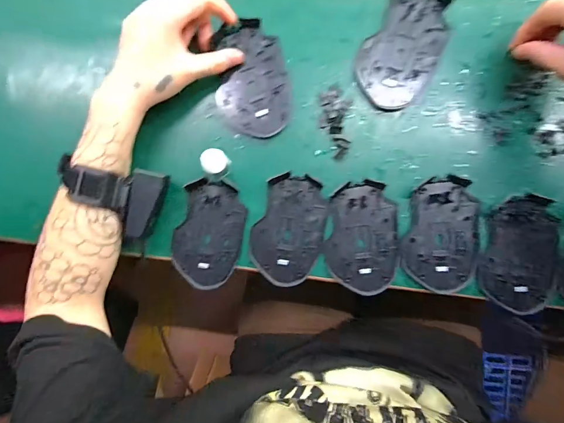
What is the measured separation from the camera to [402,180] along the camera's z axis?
0.361 meters

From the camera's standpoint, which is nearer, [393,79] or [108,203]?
[108,203]

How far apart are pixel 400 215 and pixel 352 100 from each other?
0.424ft

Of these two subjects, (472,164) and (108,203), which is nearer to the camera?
(108,203)

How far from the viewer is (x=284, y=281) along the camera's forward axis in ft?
1.163

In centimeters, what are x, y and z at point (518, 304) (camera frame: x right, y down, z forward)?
(23.6, 9.5, 35.7)

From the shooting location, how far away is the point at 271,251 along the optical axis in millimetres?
352

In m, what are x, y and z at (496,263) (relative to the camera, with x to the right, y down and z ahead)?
(0.215, 0.055, 0.359)

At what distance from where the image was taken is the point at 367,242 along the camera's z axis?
356 millimetres

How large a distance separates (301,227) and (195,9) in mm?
231

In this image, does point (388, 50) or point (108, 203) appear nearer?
point (108, 203)

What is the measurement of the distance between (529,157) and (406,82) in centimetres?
14.4

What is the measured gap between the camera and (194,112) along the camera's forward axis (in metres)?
0.353

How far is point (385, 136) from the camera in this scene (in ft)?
1.192

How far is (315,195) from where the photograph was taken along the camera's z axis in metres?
0.355

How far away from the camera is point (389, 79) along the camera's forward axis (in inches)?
14.08

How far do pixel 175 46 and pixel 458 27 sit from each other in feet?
0.917

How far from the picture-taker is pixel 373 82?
35.9cm

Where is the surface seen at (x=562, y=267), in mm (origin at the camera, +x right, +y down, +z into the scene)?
(280, 58, 363)

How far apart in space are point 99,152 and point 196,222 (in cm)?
11.8

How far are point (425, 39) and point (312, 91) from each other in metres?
0.123
